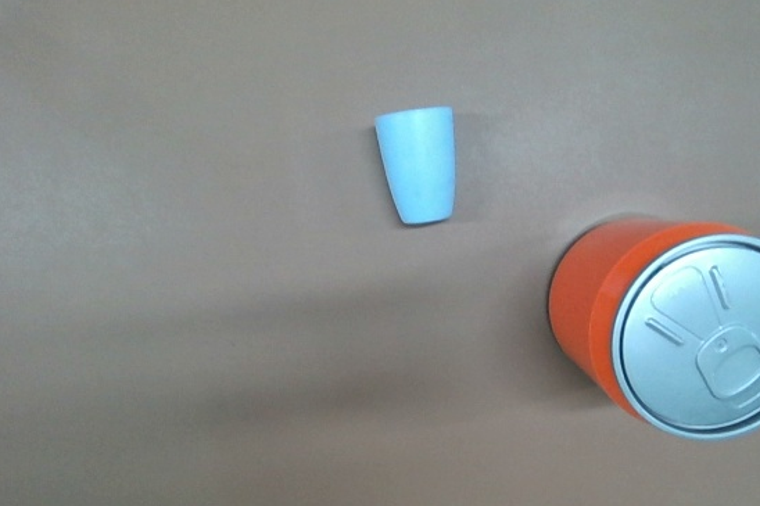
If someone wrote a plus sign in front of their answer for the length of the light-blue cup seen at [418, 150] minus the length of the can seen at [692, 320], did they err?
yes
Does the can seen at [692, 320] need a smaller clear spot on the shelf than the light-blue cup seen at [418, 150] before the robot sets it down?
no
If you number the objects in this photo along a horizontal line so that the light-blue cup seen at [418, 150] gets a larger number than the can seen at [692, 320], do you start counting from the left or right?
right
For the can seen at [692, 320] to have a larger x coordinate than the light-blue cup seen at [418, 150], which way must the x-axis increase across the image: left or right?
right
